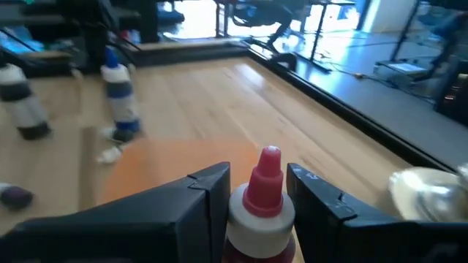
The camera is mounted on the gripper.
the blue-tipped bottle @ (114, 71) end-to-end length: 11.1 centimetres
